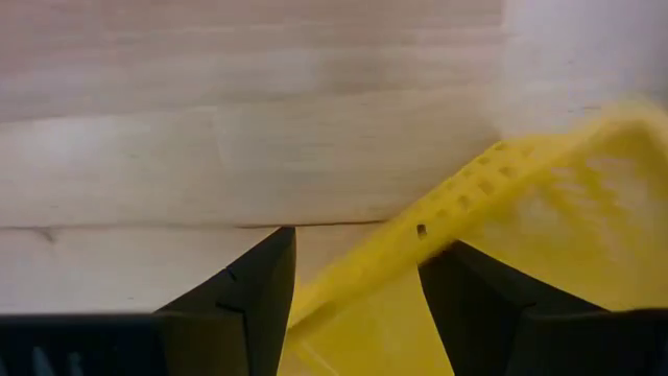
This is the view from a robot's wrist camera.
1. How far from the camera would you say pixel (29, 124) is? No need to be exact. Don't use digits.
thirteen centimetres
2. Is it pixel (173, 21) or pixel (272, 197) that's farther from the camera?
pixel (272, 197)
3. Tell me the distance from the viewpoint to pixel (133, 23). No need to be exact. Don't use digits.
twelve centimetres
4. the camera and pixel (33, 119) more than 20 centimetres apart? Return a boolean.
false
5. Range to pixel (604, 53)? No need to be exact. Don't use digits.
eleven centimetres
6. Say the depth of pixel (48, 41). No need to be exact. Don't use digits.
twelve centimetres
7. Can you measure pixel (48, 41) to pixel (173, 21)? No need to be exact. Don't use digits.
five centimetres
